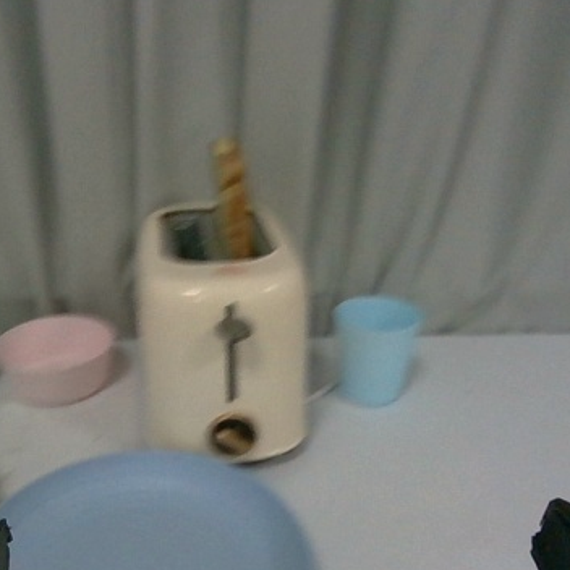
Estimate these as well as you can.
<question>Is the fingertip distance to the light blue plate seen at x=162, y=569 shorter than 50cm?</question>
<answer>yes</answer>
